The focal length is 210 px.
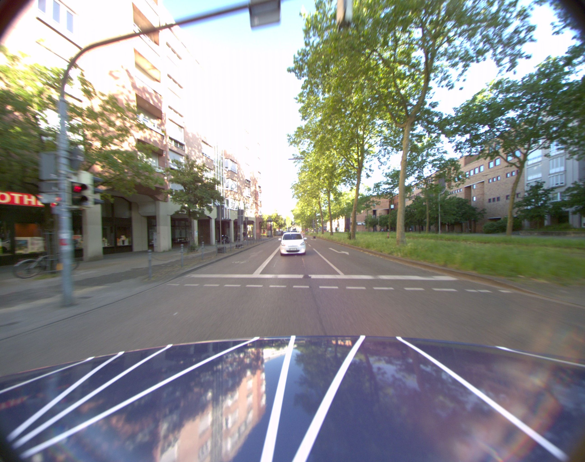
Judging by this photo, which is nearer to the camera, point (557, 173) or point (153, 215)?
point (153, 215)

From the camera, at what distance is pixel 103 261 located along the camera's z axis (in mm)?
12603

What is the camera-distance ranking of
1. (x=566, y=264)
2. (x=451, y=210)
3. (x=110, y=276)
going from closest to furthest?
1. (x=566, y=264)
2. (x=110, y=276)
3. (x=451, y=210)

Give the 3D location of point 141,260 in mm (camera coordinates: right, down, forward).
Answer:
(-9385, 1677, 12640)

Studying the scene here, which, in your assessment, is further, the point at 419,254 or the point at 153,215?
the point at 153,215

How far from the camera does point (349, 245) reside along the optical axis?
59.4ft

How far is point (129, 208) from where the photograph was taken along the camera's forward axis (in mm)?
16976

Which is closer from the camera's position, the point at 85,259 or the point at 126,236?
the point at 85,259

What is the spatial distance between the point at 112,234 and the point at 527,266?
25.0m

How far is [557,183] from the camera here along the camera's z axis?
3147cm

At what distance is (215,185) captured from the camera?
1498 centimetres

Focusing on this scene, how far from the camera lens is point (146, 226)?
60.0 ft

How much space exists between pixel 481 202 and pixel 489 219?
16.7 ft

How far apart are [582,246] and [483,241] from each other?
5.62 metres

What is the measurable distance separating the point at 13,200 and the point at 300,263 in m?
13.1

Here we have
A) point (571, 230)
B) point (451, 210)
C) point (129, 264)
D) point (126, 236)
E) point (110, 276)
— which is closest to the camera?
point (110, 276)

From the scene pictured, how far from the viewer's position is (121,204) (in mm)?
17437

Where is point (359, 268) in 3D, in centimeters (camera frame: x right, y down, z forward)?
(276, 146, 859)

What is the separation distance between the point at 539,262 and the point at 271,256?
11807 millimetres

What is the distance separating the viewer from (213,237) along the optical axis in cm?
2390

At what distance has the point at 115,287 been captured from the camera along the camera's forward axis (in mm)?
6821

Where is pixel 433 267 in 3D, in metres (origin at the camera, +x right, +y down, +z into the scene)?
(5.04, 1.24, 7.41)

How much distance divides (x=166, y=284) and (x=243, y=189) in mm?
26501
